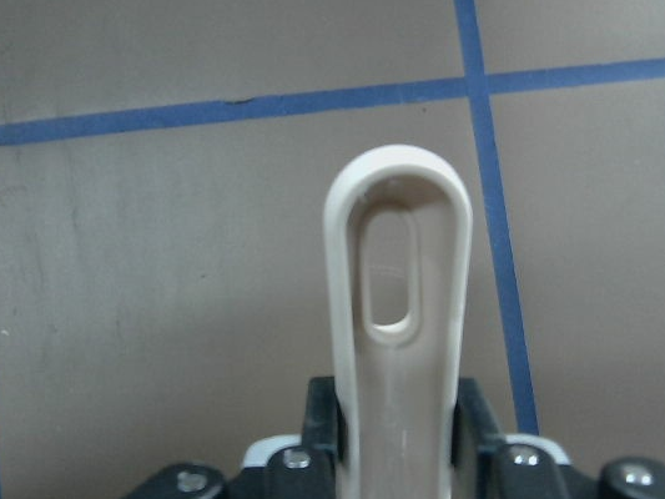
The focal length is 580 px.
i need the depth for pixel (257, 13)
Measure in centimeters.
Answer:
27.3 cm
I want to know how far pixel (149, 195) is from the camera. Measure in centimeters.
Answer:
26.4 cm
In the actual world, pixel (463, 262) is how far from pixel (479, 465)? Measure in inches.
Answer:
2.1 in
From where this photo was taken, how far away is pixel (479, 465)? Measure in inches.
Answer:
4.7 in
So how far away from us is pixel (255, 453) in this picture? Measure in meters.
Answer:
0.121 m
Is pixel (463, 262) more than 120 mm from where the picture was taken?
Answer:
yes
